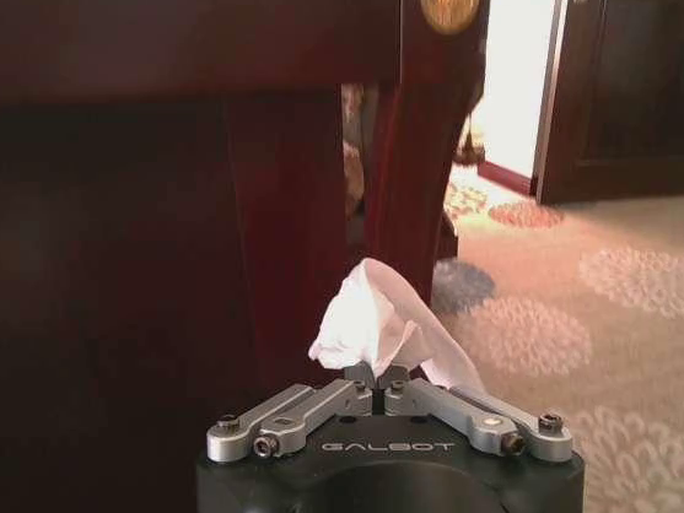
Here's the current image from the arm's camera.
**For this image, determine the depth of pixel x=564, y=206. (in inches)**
76.0 inches from the camera.

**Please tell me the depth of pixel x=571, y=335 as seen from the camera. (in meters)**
It's 1.148 meters away.

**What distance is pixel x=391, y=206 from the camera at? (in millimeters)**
About 435 millimeters.

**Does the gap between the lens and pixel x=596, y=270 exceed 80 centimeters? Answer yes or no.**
yes

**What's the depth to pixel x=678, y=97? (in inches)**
72.2 inches from the camera.

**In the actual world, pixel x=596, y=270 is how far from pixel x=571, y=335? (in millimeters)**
About 396 millimeters, straight-line.

